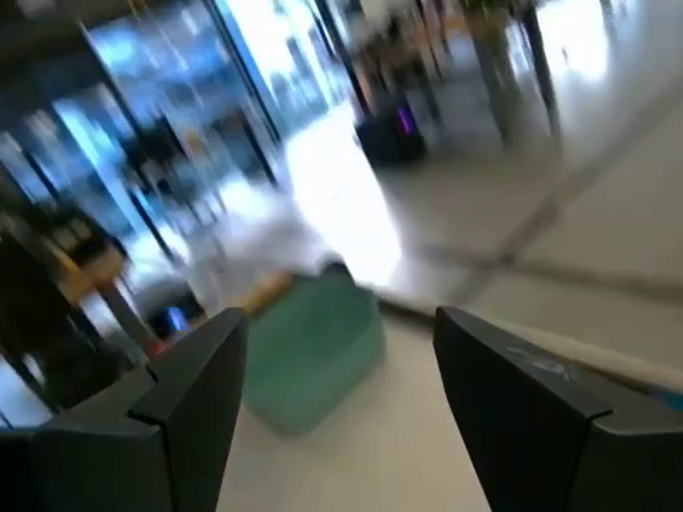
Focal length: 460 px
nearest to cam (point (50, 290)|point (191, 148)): Point (50, 290)
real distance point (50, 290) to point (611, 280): 1.85 metres
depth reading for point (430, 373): 0.50 metres
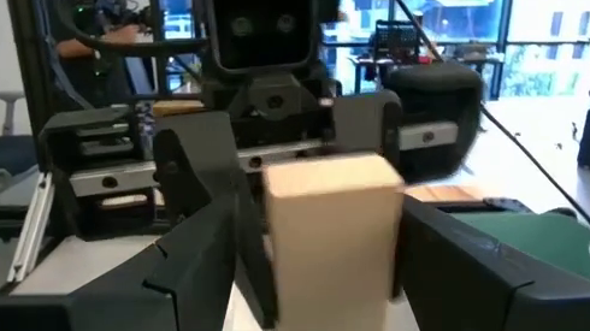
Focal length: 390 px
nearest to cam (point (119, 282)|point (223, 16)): Point (119, 282)
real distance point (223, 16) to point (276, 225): 0.11 metres
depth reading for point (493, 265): 0.07 metres
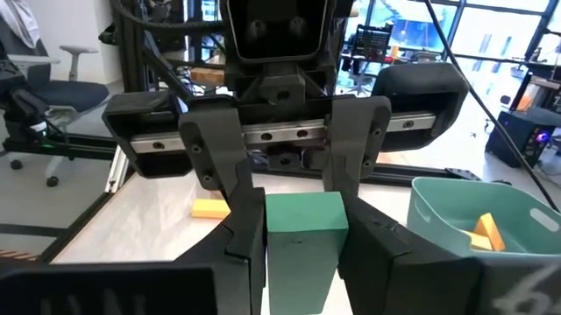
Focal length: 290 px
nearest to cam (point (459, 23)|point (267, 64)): Point (267, 64)
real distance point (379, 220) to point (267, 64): 0.10 metres
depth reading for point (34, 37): 1.89 metres
